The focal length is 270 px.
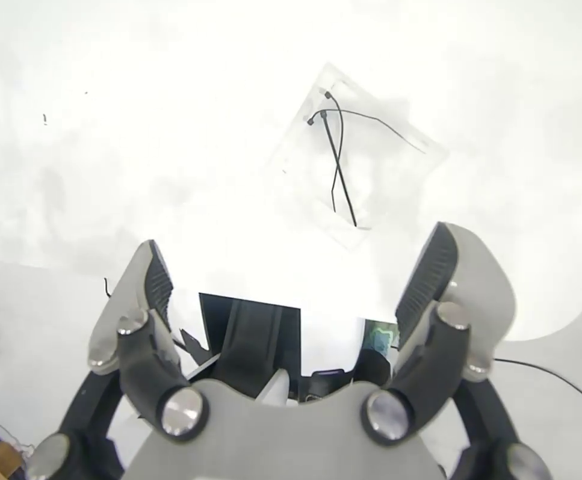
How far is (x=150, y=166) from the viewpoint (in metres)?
0.278

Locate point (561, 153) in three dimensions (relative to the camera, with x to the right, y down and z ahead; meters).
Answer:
(0.179, -0.058, 0.177)

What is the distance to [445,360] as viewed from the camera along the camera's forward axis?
6.6 cm

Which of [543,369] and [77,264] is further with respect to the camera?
[543,369]

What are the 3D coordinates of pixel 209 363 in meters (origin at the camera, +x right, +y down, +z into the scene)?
(-0.232, 0.347, 0.783)

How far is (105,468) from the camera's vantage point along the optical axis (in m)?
0.066

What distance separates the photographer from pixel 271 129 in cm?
22.5

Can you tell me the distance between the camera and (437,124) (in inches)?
7.44

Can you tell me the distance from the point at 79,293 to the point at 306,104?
1.957m

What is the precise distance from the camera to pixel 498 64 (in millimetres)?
166

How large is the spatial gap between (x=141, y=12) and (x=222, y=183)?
0.513 feet

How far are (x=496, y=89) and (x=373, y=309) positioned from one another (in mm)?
202

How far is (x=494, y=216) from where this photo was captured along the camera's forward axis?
20.5cm

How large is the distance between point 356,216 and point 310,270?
74 mm

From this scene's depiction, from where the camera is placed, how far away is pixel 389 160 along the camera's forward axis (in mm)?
209

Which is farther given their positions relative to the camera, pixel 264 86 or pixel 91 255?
pixel 91 255
